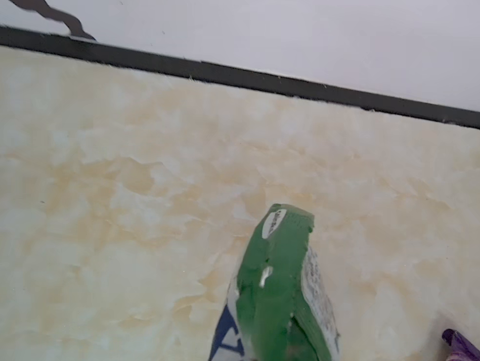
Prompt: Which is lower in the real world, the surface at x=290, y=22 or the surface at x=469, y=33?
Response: surface at x=290, y=22

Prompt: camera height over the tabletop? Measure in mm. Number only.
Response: 255

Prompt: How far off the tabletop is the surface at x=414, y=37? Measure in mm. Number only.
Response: 45

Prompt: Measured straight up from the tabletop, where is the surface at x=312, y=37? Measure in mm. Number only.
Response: 23

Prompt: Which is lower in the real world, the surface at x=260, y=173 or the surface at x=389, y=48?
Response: surface at x=260, y=173

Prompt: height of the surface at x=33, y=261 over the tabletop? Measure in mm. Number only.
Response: 0

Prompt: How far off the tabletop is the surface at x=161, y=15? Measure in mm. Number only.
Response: 15

